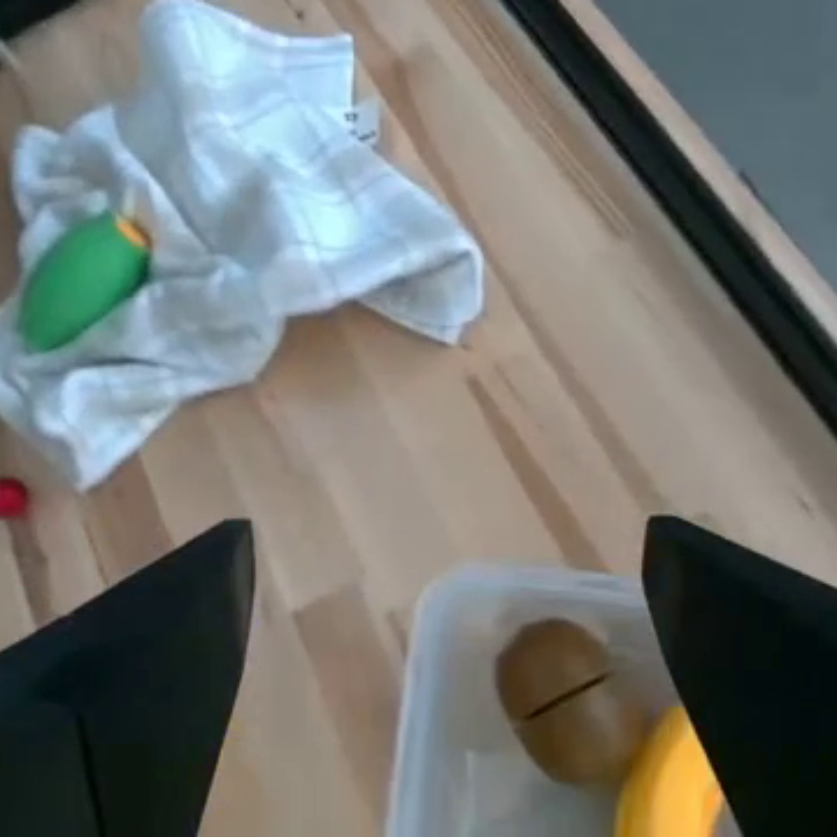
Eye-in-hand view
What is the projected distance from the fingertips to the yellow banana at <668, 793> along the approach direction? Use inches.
Estimated 5.2 inches.
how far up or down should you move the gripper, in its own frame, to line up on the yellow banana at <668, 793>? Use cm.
In the end effector's frame, the vertical correction needed to align with the yellow banana at <668, 793> is 18.7 centimetres down.
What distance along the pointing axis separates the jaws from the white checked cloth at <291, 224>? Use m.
Estimated 0.289 metres.
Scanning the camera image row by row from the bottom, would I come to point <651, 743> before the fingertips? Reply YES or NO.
YES.
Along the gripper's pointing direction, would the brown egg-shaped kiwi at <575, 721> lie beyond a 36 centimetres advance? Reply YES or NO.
NO.
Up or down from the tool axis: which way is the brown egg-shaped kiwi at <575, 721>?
For pointing at the brown egg-shaped kiwi at <575, 721>, the required vertical shift in the tool frame is down.
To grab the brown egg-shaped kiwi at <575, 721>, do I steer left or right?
Pretty sure it's right.
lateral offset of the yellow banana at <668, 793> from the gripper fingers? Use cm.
10.1 centimetres right to line up with the yellow banana at <668, 793>.
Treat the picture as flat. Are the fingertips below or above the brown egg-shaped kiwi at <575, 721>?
The fingertips appear above the brown egg-shaped kiwi at <575, 721> in the picture.
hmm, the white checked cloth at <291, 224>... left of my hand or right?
Hmm, left.
